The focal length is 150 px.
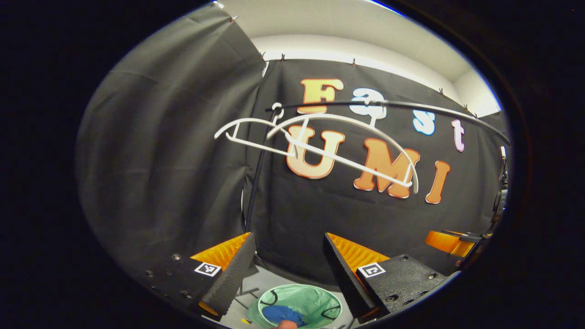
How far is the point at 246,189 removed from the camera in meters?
0.53

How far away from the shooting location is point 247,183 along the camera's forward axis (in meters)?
0.53
